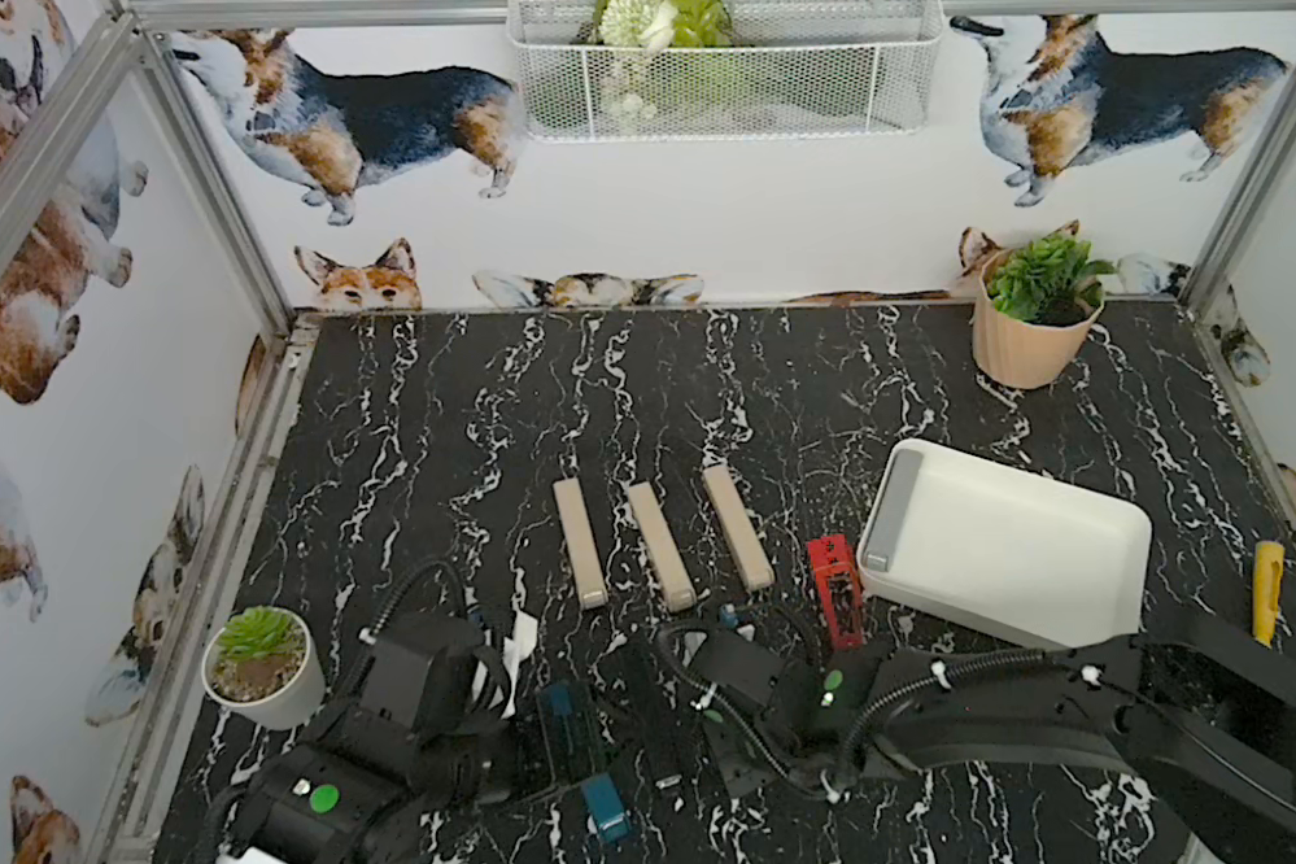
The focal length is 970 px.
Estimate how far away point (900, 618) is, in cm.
96.7
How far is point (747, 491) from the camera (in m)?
1.067
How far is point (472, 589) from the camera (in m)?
0.990
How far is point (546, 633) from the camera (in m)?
0.957
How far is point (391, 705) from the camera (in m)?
0.585
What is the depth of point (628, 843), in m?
0.829
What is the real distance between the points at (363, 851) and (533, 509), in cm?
53.7
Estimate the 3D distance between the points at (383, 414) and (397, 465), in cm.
8.2
